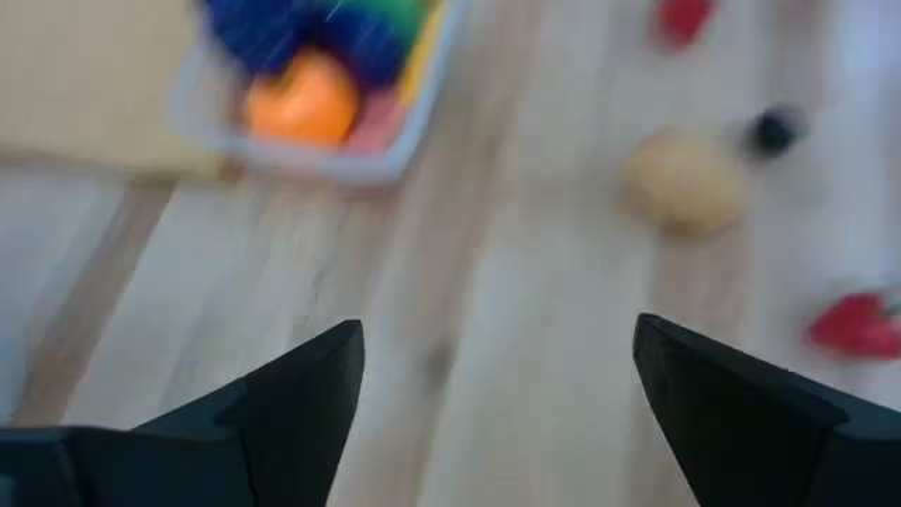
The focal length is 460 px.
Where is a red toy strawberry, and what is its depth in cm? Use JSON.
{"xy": [859, 328], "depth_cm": 20.1}
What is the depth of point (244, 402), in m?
0.07
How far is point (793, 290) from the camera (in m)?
0.23
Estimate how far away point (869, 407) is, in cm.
6.2
